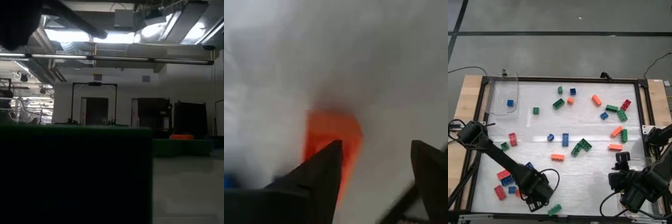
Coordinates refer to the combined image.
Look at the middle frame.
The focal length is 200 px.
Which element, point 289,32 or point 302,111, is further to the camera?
point 302,111

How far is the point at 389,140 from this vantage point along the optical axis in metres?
0.151

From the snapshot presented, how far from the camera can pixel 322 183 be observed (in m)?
0.069

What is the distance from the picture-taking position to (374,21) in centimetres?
10.6

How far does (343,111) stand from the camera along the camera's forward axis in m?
0.133

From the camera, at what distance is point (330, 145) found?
9.5cm

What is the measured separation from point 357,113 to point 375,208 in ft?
0.365

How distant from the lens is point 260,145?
0.459 feet

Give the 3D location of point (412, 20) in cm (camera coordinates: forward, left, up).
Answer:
(10.7, -4.2, 5.0)

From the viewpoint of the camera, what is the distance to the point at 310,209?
59mm

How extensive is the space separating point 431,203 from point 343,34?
91mm

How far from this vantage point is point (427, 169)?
0.078m

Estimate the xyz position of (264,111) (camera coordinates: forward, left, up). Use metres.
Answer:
(0.127, 0.043, 0.000)

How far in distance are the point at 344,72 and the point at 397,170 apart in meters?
0.101

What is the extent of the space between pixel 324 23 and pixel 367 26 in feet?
0.075

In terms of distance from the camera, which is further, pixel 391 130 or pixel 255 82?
pixel 391 130

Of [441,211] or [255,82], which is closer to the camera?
[441,211]
